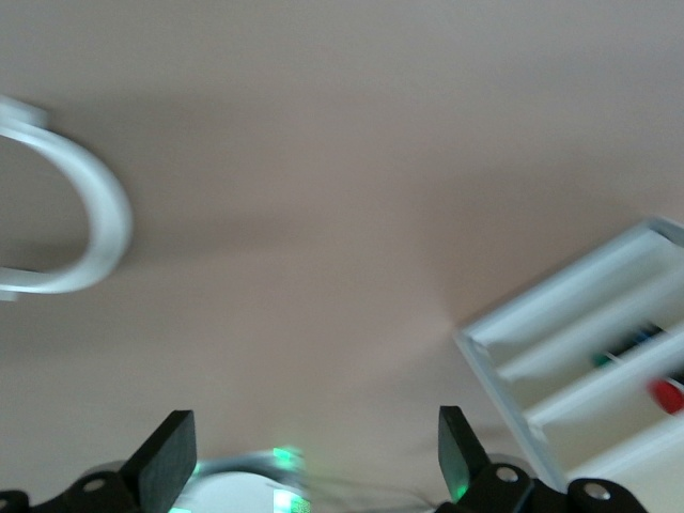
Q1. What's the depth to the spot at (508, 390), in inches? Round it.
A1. 18 in.

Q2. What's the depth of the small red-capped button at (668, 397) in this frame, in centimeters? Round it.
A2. 42 cm.

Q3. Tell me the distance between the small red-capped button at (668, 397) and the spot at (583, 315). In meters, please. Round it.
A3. 0.12 m.

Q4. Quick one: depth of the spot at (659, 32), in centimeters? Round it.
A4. 40 cm.

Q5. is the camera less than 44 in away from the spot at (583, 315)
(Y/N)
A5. Y.

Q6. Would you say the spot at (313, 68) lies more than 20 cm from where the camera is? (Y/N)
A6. Y.

